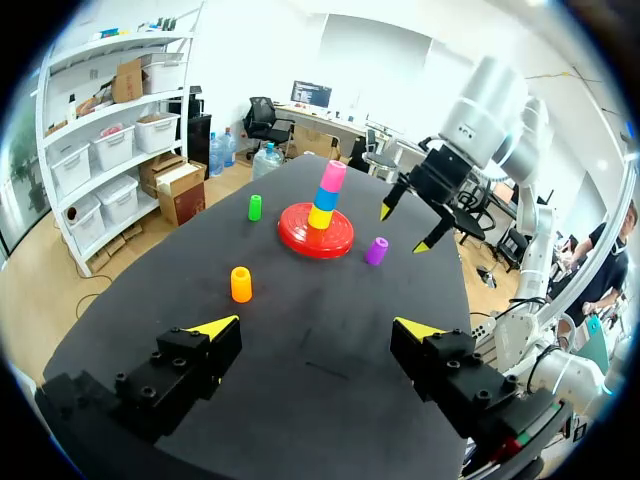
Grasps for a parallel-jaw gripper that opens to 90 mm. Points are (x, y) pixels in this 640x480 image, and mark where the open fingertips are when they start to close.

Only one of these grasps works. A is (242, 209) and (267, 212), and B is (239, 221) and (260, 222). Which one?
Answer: A

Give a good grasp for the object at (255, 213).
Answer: [[245, 209], [265, 210]]

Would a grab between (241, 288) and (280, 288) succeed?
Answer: No

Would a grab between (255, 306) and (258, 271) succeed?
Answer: No

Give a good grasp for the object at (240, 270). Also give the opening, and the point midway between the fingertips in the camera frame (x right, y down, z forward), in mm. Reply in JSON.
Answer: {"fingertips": [[225, 287], [257, 286]], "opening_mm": 50, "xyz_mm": [-126, 65, 296]}

